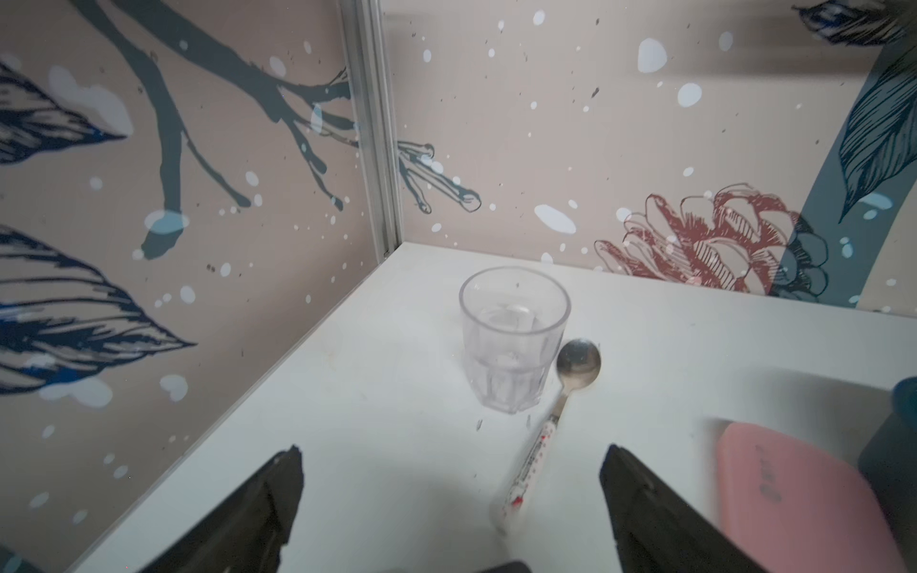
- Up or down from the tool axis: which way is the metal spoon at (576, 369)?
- It's down in the gripper's frame.
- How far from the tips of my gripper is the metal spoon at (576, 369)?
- Distance is 21.9 centimeters.
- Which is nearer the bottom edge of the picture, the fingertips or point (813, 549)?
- Point (813, 549) is nearer the bottom of the picture than the fingertips.
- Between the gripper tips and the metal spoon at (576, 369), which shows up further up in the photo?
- In the photo, the metal spoon at (576, 369) appears further up.
